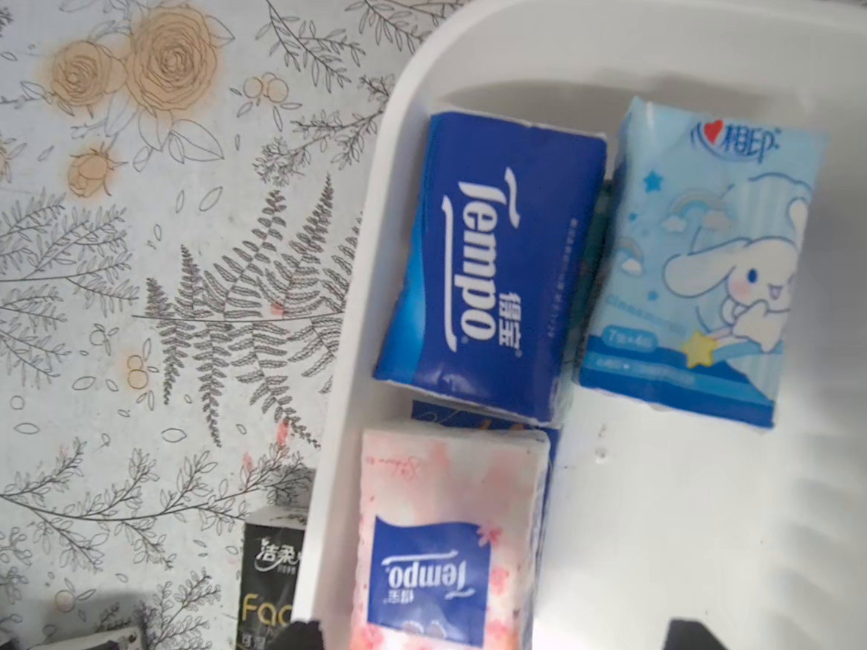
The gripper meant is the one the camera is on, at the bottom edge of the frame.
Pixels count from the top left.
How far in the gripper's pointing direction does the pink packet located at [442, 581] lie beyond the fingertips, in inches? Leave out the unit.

1.2

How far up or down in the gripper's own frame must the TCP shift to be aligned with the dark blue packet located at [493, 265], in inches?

up 2.0

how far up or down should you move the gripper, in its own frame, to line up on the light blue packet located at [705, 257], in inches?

up 2.1

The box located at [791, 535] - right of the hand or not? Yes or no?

Yes.

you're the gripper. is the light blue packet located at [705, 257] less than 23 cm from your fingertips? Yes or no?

Yes.

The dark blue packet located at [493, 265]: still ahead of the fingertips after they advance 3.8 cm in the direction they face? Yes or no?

Yes.

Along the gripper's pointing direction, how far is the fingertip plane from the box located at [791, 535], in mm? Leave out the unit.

75

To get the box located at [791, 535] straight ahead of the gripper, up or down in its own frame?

down

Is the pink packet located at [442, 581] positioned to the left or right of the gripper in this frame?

left

